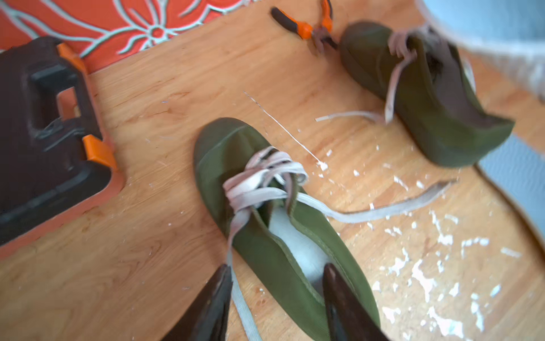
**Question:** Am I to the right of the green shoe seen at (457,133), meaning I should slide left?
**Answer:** no

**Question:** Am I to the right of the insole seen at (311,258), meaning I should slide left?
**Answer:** no

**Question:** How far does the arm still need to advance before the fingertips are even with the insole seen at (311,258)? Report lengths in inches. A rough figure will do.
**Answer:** 2 in

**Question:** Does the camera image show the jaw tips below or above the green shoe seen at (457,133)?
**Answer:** below

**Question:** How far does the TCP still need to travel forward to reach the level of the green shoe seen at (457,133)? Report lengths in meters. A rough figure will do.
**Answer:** 0.14 m

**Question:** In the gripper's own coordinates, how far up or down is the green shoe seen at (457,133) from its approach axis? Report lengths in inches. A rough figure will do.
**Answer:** up: 1 in

